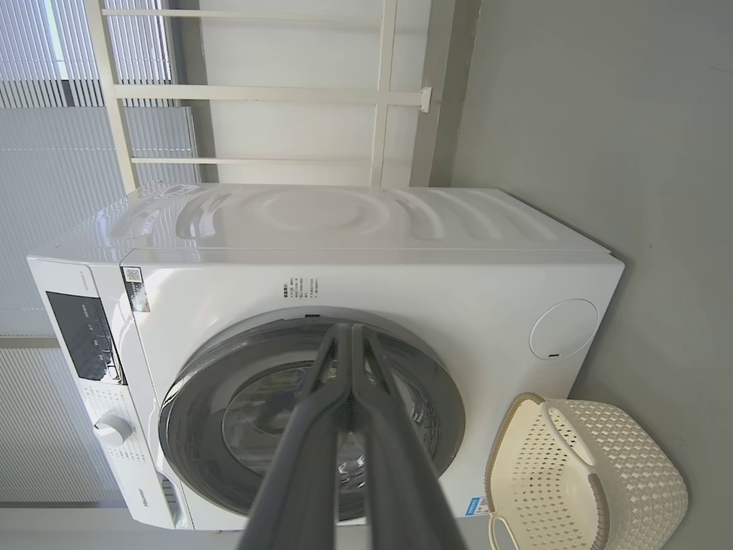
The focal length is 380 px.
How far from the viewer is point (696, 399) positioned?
0.452m

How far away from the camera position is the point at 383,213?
643 millimetres

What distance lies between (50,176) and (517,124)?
4.700ft

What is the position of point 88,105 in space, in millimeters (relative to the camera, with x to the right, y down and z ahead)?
(-877, -537, 1101)

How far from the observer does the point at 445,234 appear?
0.570 m

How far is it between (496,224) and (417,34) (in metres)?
0.866

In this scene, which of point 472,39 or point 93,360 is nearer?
point 93,360

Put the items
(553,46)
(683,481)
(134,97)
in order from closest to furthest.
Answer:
(683,481) < (553,46) < (134,97)

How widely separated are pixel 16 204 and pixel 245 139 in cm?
84.8

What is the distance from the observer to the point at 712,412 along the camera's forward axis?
0.433 m

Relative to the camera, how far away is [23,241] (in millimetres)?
1238

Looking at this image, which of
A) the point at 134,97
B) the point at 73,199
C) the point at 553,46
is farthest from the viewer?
the point at 73,199

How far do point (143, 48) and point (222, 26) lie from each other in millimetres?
244

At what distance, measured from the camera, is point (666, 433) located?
491 millimetres

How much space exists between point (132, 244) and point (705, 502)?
2.534 ft

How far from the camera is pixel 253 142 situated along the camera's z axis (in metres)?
1.175

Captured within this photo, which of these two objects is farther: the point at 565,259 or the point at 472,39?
the point at 472,39

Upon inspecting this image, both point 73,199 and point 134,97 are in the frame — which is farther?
point 73,199

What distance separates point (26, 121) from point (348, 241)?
1.278 meters

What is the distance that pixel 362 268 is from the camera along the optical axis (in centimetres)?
47.7

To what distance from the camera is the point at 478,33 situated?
1.025 metres

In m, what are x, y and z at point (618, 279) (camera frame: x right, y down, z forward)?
(0.347, 0.006, 0.535)

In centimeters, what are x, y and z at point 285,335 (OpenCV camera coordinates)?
(-10.0, 7.6, 46.0)
